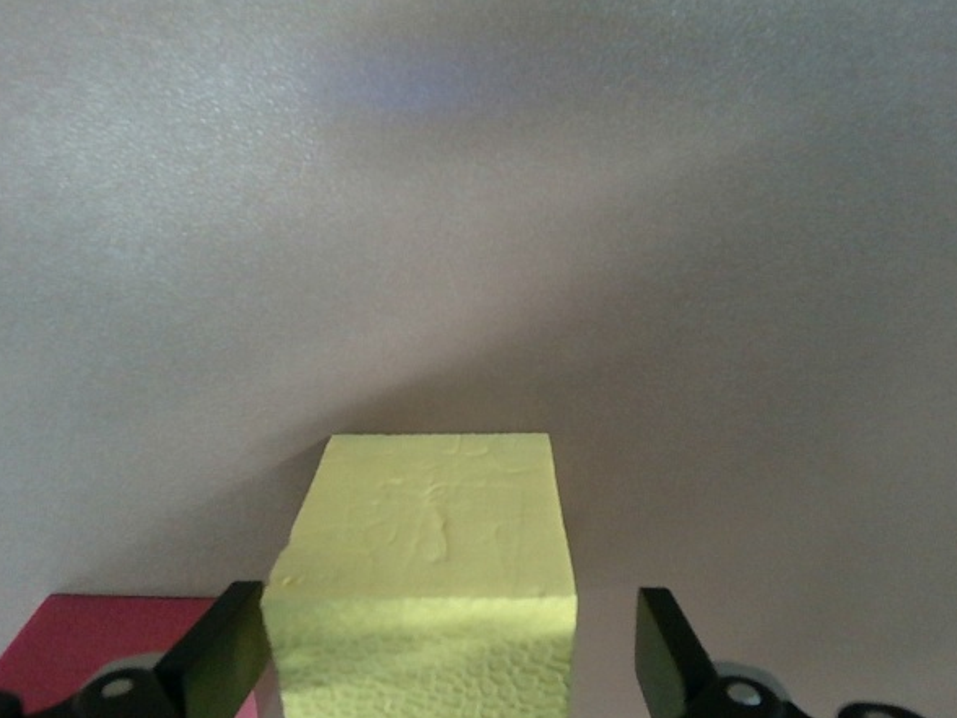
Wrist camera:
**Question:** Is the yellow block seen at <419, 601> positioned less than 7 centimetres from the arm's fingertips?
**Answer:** Yes.

